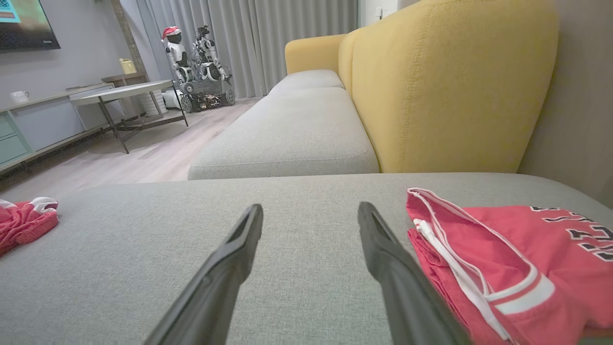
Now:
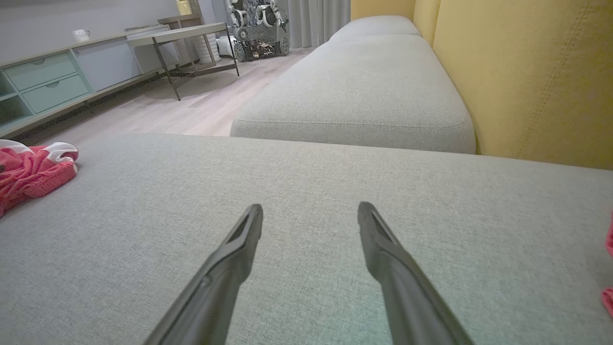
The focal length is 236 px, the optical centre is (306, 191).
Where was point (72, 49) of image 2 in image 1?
[10, 110]
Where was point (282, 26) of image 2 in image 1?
[227, 80]
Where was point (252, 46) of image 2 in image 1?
[199, 99]
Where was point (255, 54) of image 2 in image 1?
[203, 106]
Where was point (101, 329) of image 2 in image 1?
[119, 305]
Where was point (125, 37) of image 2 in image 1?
[68, 97]
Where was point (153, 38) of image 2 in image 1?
[99, 97]
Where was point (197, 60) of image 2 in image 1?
[143, 113]
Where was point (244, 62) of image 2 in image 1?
[192, 113]
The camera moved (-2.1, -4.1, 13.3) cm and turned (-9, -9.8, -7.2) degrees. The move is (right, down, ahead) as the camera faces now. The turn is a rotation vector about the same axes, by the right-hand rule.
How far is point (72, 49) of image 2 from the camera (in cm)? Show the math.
Same point in image 1: (10, 110)
Lens distortion: too large to triangulate
Depth ≈ 160.9 cm
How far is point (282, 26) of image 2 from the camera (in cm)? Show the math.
Same point in image 1: (227, 80)
Lens distortion: small
Corrected for the turn = (227, 80) rotated by (9, 9.8, 7.2) degrees = (282, 29)
Parallax in y = 29 - 26 = 3 px, too small to triangulate
Depth ≈ 291.0 cm
